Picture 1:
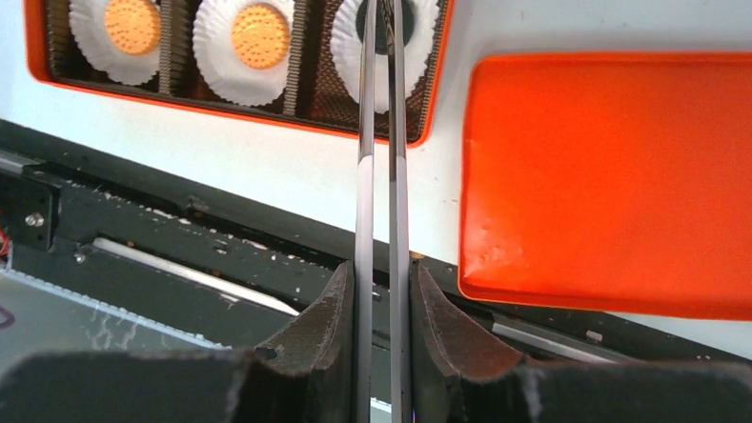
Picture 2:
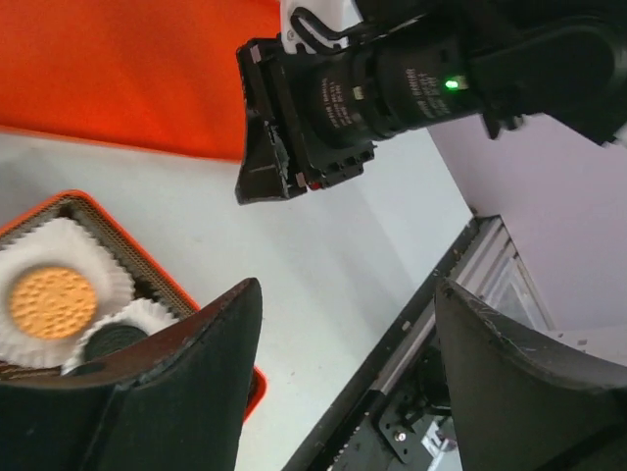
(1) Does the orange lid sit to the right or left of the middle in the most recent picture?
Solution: left
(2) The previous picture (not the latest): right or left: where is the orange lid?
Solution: right
